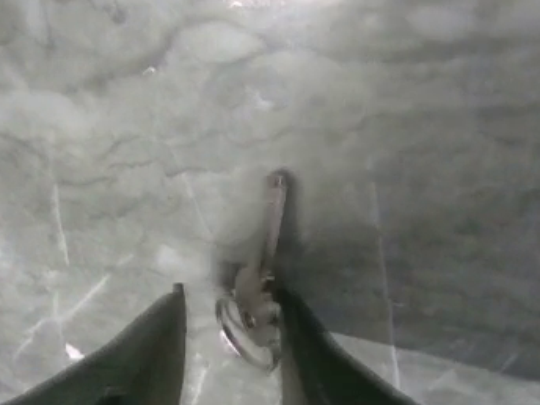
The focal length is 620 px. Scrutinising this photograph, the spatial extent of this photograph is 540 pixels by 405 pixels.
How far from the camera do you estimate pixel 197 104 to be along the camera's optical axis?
12.4 centimetres

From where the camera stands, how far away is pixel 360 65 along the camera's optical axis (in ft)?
0.343

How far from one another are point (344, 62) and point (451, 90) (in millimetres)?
18

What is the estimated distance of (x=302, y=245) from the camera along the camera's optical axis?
0.443ft

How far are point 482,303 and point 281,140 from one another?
0.052 m

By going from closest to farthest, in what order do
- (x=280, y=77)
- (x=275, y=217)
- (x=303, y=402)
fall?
(x=303, y=402) < (x=280, y=77) < (x=275, y=217)

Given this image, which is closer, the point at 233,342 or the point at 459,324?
the point at 459,324

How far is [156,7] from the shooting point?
0.374ft

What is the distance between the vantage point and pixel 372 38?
3.97 inches

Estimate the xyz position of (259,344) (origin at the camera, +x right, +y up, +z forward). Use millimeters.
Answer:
(-3, -36, 155)

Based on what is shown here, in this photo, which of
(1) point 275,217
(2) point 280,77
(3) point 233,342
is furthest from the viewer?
(3) point 233,342

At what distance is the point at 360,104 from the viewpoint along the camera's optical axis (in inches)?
4.28

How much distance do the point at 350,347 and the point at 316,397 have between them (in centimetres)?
6.8

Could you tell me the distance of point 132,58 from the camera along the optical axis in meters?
0.123

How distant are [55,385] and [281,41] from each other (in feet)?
0.218

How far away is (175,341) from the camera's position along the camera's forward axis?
12.6cm

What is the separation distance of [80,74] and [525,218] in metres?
0.093

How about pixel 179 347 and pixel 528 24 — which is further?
pixel 179 347

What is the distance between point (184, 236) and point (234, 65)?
0.050m

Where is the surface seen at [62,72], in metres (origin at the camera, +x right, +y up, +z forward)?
(-0.045, 0.028, 0.134)

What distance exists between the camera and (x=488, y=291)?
12.2 cm

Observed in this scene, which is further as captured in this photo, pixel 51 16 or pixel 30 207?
pixel 30 207

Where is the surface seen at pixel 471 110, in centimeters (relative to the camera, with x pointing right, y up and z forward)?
(3.3, 1.5, 10.1)
